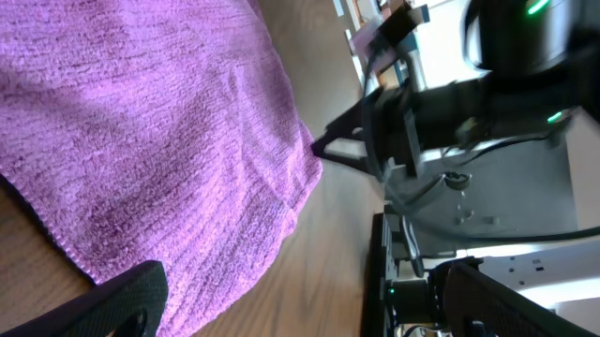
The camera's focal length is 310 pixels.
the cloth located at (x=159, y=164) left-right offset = Left 8 cm
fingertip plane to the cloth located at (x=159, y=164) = 8 cm
